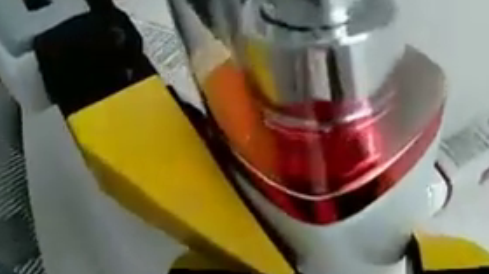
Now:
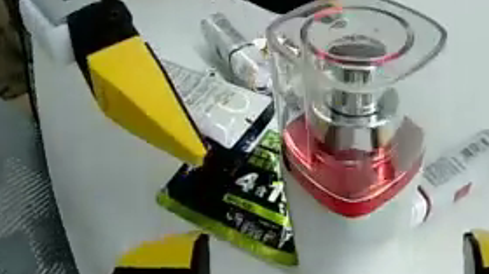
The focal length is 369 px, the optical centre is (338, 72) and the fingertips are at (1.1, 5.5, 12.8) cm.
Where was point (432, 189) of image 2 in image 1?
[453, 167]
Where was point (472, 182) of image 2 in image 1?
out of view
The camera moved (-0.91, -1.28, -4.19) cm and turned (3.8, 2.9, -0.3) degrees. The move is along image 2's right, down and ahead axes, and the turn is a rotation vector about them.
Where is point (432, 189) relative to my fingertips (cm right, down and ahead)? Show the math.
Match in image 1: (453, 167)
Lens distortion: small
Corrected for the turn = (453, 167) rotated by (-3.8, -2.9, 0.3) degrees = (434, 193)
Disparity in y = 193 - 189 = 4 px, too small to triangulate
Depth ≈ 20.9 cm
Right of the camera ≈ 5.6 cm
Down from the camera ≈ 7.0 cm
Offset = (right, down, depth) - fingertips = (5.6, 7.0, 20.9) - (1.1, 5.5, 12.8) = (4.5, 1.5, 8.1) cm
Between the fingers? no
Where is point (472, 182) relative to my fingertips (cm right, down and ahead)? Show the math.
Match in image 1: out of view, so can't triangulate
Depth ≈ 22.2 cm
Right of the camera ≈ 8.7 cm
Down from the camera ≈ 7.2 cm
Offset = (right, down, depth) - fingertips = (8.7, 7.2, 22.2) - (1.1, 5.5, 12.8) = (7.6, 1.7, 9.4) cm
Between the fingers? no
